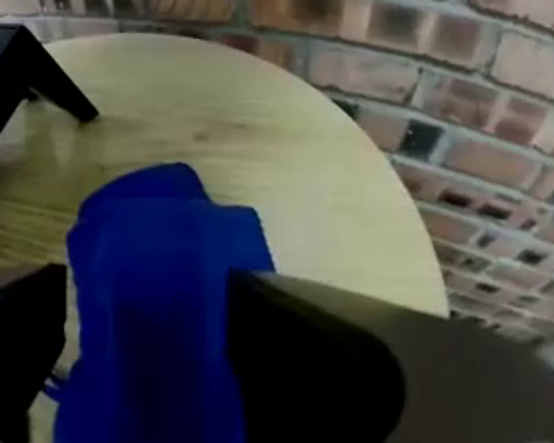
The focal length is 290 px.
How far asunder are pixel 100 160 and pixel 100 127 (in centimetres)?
3.9

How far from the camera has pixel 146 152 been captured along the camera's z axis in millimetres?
186

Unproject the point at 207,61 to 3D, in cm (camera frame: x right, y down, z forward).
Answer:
(-6.0, -15.7, 25.9)

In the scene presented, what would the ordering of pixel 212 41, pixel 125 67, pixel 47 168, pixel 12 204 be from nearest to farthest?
pixel 12 204
pixel 47 168
pixel 125 67
pixel 212 41

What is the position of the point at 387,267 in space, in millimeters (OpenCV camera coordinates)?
(59, 25, 172)

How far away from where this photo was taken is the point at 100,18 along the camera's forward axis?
0.288 metres

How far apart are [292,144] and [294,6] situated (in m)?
0.157

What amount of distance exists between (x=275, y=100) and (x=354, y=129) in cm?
6.6

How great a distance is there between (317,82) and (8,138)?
32.3 centimetres

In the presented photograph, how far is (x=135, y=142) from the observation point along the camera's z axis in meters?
0.189

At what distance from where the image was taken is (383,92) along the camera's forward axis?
31.2 cm

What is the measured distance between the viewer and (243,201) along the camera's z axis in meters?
0.179

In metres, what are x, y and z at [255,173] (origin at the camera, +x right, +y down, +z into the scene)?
(-0.013, -0.030, 0.191)

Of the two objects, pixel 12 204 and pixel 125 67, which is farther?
pixel 125 67

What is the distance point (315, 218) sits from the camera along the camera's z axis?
0.594ft

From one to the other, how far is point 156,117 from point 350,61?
20.9cm

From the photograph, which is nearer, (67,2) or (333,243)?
(333,243)

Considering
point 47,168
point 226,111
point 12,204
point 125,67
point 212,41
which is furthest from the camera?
point 212,41

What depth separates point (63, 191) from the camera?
0.513 feet

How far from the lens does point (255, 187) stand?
0.610ft

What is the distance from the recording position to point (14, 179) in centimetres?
15.1

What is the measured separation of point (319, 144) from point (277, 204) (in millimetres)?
61

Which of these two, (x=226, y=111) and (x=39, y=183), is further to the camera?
(x=226, y=111)
